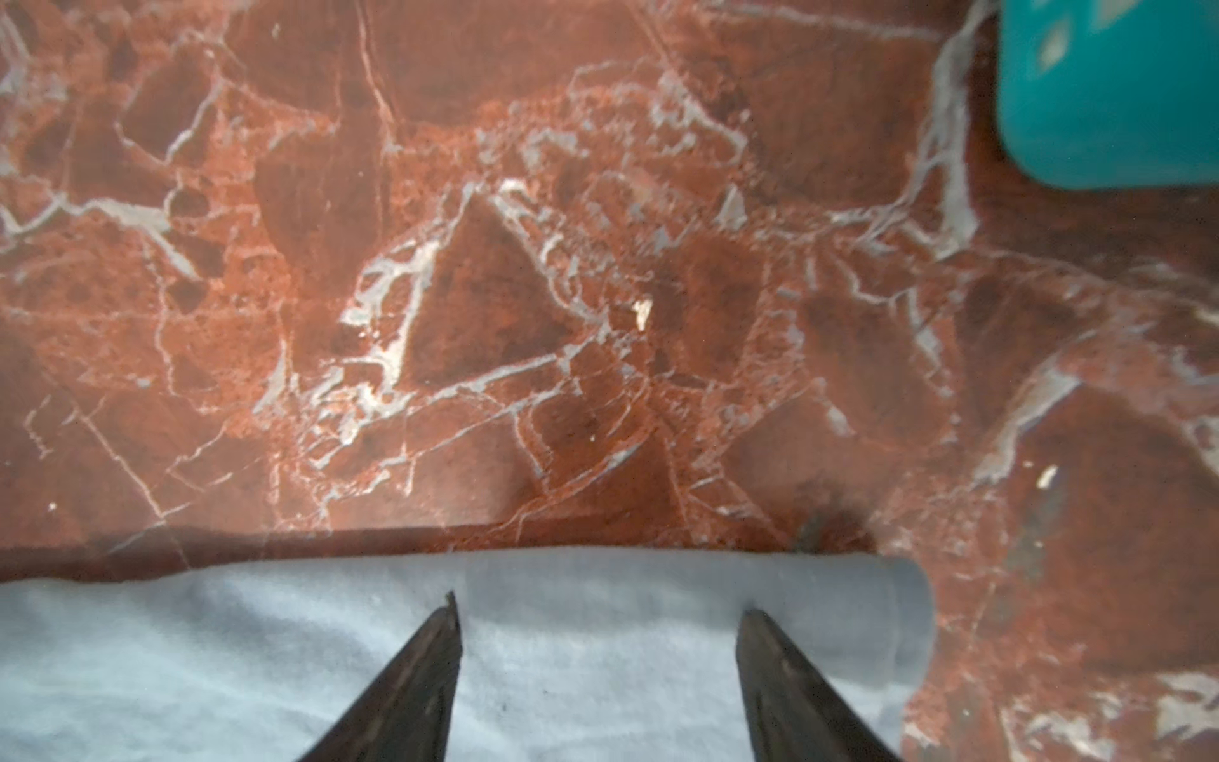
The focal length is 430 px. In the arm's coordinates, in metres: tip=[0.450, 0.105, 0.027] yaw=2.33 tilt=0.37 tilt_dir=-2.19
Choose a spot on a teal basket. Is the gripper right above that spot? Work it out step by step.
Teal basket: at (1098, 56)
Where the gripper would land: (592, 607)
Offset right in the image ≈ 0.077 m
Offset up in the image ≈ 0.098 m
Image right, in the arm's axes = (cos(yaw), sin(yaw)) = (cos(2.33), sin(2.33)) = (-0.688, 0.725)
Image up, in the arm's axes = (-sin(yaw), cos(yaw)) = (-0.725, -0.688)
Move = offset right · image right + offset up · image up = 0.077 · (-0.688, 0.725) + 0.098 · (-0.725, -0.688) = (-0.124, -0.012) m
New position = tip + move = (0.450, 0.105) + (-0.124, -0.012) = (0.326, 0.093) m
Distance to move = √((-0.124)² + (-0.012)²) = 0.125 m
Lined up (within 0.02 m)? 0.125 ≥ 0.02, so no
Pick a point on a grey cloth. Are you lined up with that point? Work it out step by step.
Grey cloth: at (218, 662)
Where the gripper would land: (592, 607)
Offset right in the image ≈ -0.093 m
Offset up in the image ≈ -0.015 m
Image right, in the arm's axes = (cos(yaw), sin(yaw)) = (cos(2.33), sin(2.33)) = (-0.688, 0.725)
Image up, in the arm's axes = (-sin(yaw), cos(yaw)) = (-0.725, -0.688)
Move = offset right · image right + offset up · image up = -0.093 · (-0.688, 0.725) + (-0.015) · (-0.725, -0.688) = (0.075, -0.057) m
New position = tip + move = (0.450, 0.105) + (0.075, -0.057) = (0.525, 0.048) m
Distance to move = √(0.075² + (-0.057)²) = 0.094 m
Lined up (within 0.02 m)? 0.094 ≥ 0.02, so no
